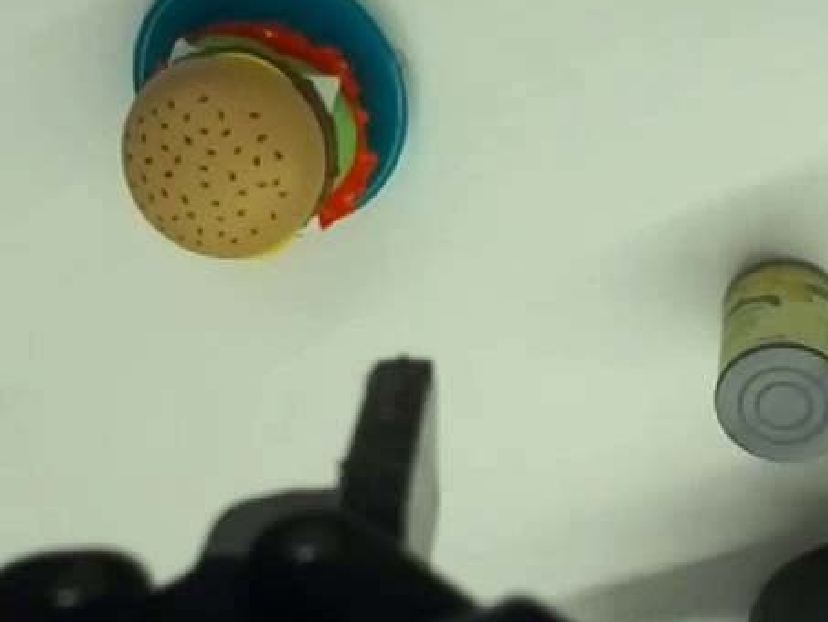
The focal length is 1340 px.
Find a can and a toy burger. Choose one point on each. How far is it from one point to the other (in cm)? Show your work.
Can: at (783, 390), depth ≈ 41.7 cm
Toy burger: at (262, 134), depth ≈ 41.2 cm
Offset across the image ≈ 17.9 cm
Depth offset = 41.7 - 41.2 = 0.5 cm
Straight-line distance = √(offset across the image² + depth offset²) = √(17.9² + 0.5²) = 17.9 cm
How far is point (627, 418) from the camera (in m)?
0.505
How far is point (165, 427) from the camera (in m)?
0.544
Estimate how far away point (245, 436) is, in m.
0.539
